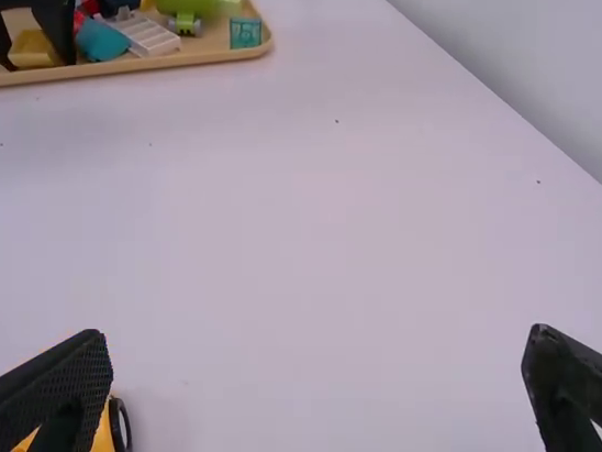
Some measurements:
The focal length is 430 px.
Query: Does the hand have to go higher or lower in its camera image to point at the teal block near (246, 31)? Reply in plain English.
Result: Shift up, then it points at the teal block near (246, 31).
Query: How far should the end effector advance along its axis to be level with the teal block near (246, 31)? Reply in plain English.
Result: About 16.0 inches.
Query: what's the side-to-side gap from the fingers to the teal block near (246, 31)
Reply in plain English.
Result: 2.8 inches to the left.
